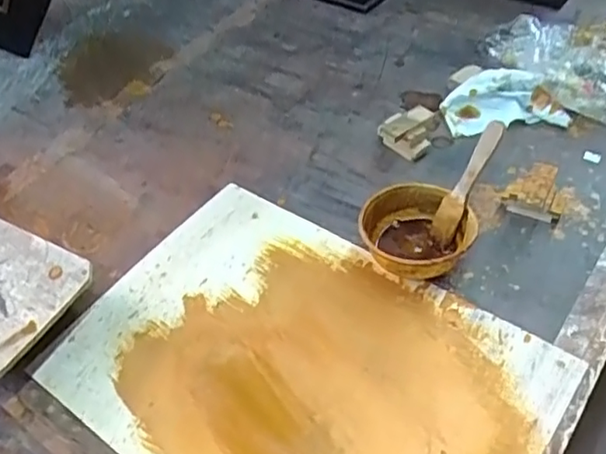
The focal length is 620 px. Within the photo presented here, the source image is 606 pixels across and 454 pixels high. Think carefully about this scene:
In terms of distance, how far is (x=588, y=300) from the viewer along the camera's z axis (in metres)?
0.601

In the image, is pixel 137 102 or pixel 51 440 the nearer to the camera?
pixel 51 440

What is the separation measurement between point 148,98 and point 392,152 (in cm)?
37.6

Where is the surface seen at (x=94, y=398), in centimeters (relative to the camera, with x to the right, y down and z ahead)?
(-19.8, 16.2, 59.1)

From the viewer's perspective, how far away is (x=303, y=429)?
546 millimetres

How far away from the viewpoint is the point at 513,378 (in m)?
0.560

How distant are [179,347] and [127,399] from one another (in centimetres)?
6.8

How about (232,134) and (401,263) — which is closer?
(401,263)

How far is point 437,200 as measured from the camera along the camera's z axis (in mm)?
665

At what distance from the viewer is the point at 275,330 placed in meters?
0.615

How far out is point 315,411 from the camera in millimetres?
556

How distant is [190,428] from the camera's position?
0.557 m

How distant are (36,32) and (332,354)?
774mm

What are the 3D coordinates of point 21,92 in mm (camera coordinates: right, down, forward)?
(-426, -204, 944)

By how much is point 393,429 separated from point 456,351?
10.0 cm

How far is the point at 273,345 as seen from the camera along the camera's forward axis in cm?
60.4

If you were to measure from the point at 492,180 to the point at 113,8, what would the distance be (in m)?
0.743

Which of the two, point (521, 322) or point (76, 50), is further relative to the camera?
point (76, 50)

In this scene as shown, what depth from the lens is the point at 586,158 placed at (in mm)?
703

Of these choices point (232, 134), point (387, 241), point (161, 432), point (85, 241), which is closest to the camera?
point (161, 432)

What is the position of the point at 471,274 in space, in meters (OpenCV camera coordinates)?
(0.172, 0.048, 0.637)

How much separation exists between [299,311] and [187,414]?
0.478 ft

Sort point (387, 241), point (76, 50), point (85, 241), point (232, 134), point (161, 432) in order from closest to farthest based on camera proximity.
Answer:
1. point (161, 432)
2. point (387, 241)
3. point (85, 241)
4. point (232, 134)
5. point (76, 50)
